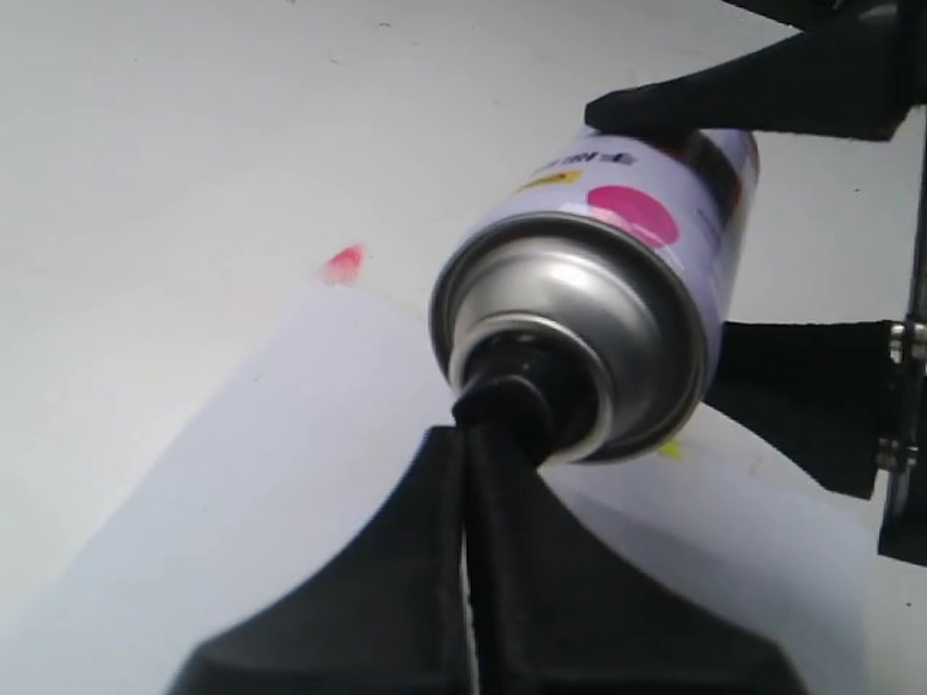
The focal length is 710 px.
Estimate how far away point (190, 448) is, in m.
0.227
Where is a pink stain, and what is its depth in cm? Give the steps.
Location: (344, 261)
Endpoints: (325, 264), (362, 264)
Apparent size = 362 - 325 = 37 px
Physical size ≈ 1.6 cm
Depth = focal length × physical size / apparent size = 710 × 1.6 / 37 = 30.7 cm
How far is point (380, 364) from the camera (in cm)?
26.4
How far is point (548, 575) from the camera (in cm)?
7.2
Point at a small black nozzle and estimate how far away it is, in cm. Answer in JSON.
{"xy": [525, 388], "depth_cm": 11.8}
